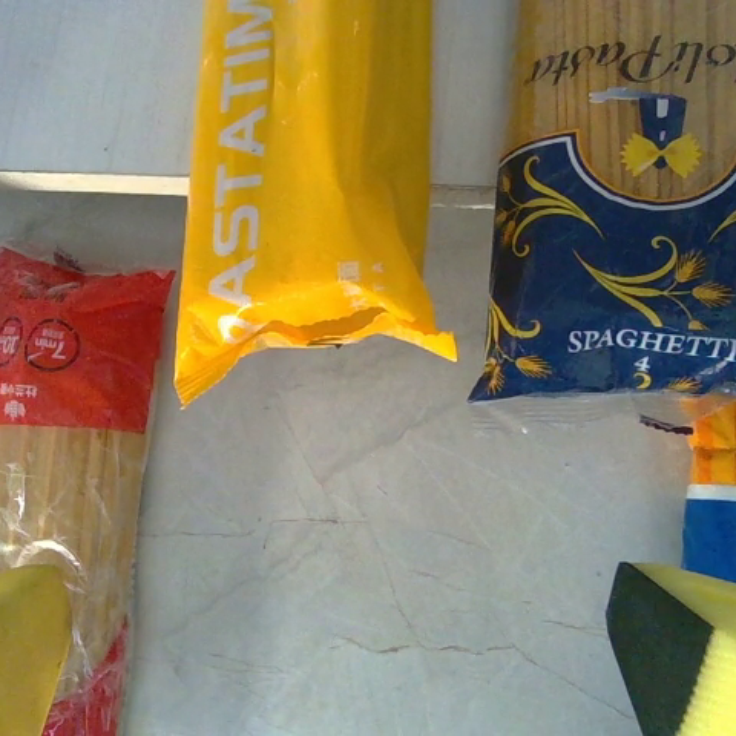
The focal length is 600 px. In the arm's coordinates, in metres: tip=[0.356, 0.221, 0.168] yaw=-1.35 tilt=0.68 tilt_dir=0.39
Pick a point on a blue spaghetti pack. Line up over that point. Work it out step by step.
Blue spaghetti pack: pixel (637, 261)
Where the gripper would land: (391, 535)
Error right in the picture ≈ 0.071 m
Error up in the picture ≈ 0.073 m
Picture right, in the arm's axes = (cos(yaw), sin(yaw)) = (cos(-1.35), sin(-1.35)) = (0.219, -0.976)
Picture up, in the arm's axes = (-sin(yaw), cos(yaw)) = (0.976, 0.219)
Move = error right × picture right + error up × picture up = 0.071 × (0.219, -0.976) + 0.073 × (0.976, 0.219) = (0.087, -0.053) m
Goal = tip + move = (0.356, 0.221) + (0.087, -0.053) = (0.443, 0.168) m
Length of the move = √(0.087² + (-0.053)²) = 0.102 m
Lined up before the move (within 0.02 m)? 0.102 ≥ 0.02, so no
